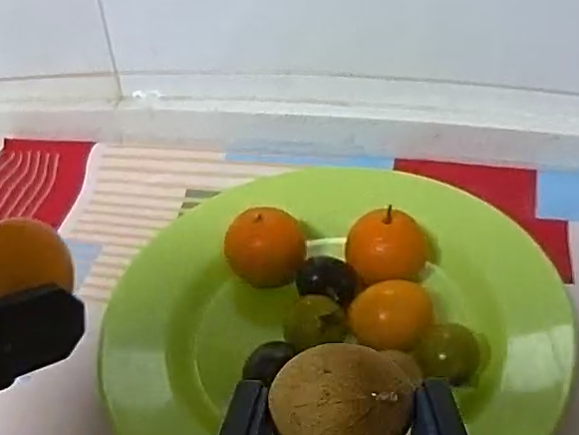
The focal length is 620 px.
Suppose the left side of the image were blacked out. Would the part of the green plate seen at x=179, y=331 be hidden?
yes
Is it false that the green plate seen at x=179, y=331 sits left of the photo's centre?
no
